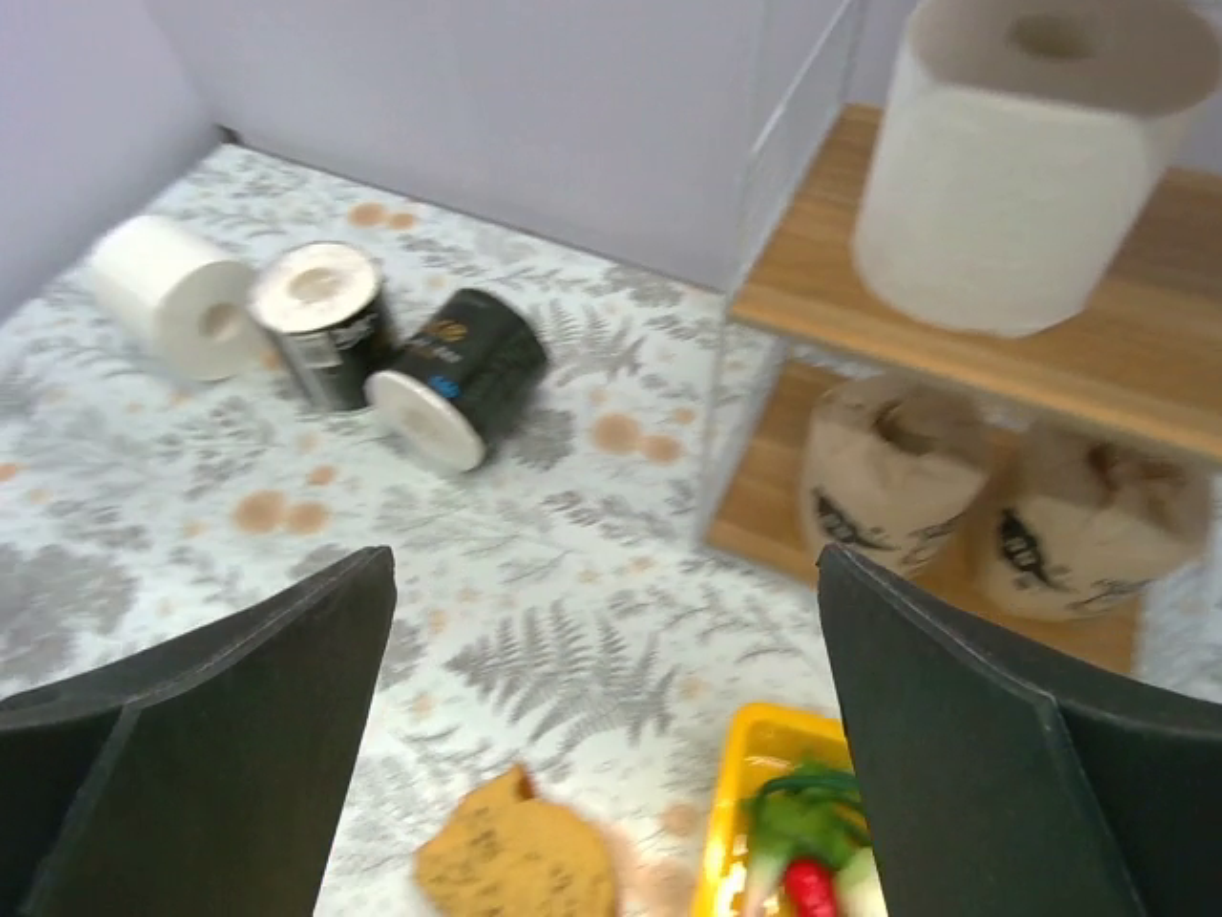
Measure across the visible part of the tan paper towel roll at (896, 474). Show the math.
True size ≈ 10.0 cm
Edge pixels: (805, 457), (976, 490)
Size in the image = √((976 - 805)² + (490 - 457)²) = 174 px
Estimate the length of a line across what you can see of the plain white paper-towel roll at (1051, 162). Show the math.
True size ≈ 9.9 cm
Edge pixels: (884, 120), (1151, 187)
Size in the image = √((1151 - 884)² + (187 - 120)²) = 275 px
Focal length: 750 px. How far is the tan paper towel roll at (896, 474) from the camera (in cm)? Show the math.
Depth = focal length · true size / size in the image = 750 · 10.0 / 174 = 43.1 cm
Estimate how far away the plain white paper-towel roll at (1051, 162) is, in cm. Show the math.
Depth = focal length · true size / size in the image = 750 · 9.9 / 275 = 27.0 cm
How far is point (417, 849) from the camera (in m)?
0.45
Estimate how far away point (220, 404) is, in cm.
64.8
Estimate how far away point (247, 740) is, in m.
0.09
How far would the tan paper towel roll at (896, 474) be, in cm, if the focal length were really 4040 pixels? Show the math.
Depth = focal length · true size / size in the image = 4040 · 10.0 / 174 = 232.2 cm
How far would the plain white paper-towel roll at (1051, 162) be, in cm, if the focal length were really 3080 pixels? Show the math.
Depth = focal length · true size / size in the image = 3080 · 9.9 / 275 = 110.9 cm
